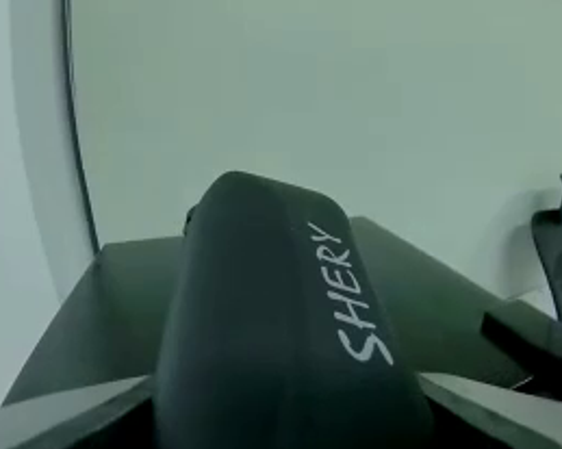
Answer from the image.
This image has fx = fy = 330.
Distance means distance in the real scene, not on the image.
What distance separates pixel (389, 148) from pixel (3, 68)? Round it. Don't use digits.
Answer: ninety centimetres
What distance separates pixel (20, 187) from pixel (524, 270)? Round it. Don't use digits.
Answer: one hundred sixty-three centimetres
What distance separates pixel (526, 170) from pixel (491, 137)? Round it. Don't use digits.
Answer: twenty-three centimetres
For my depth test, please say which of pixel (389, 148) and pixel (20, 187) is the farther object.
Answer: pixel (389, 148)
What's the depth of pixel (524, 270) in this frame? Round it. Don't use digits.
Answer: one hundred seventeen centimetres
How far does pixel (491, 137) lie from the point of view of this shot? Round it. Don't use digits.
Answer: ninety-four centimetres
